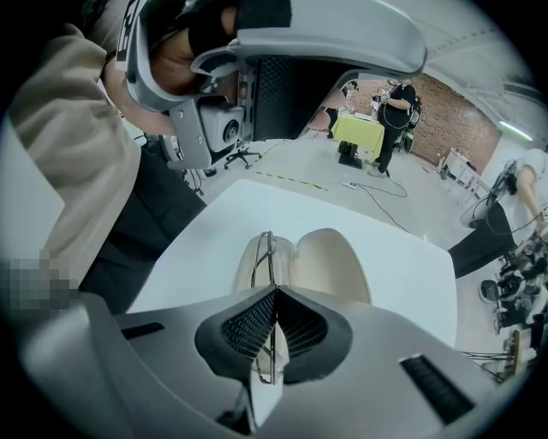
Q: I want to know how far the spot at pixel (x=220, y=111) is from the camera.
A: I'd say 68 mm.
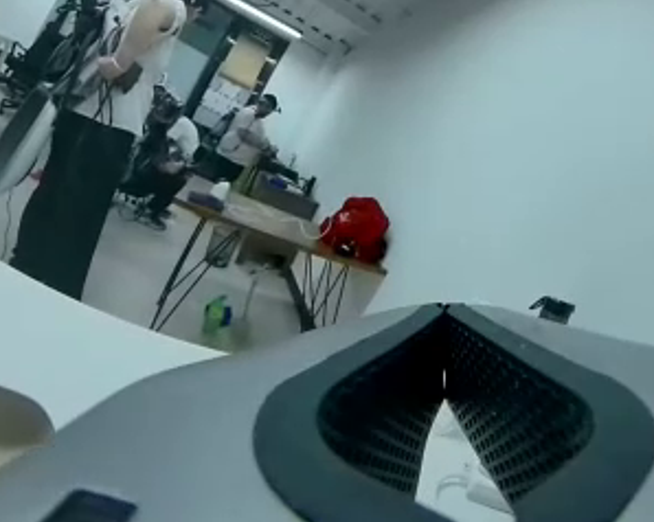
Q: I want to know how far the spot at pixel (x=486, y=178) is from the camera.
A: I'd say 1193 mm.
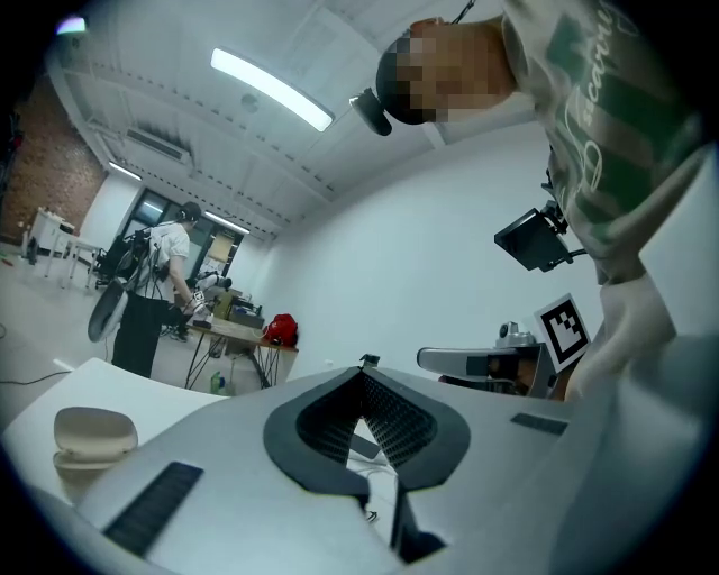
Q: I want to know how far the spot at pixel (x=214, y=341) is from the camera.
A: I'd say 2024 mm.
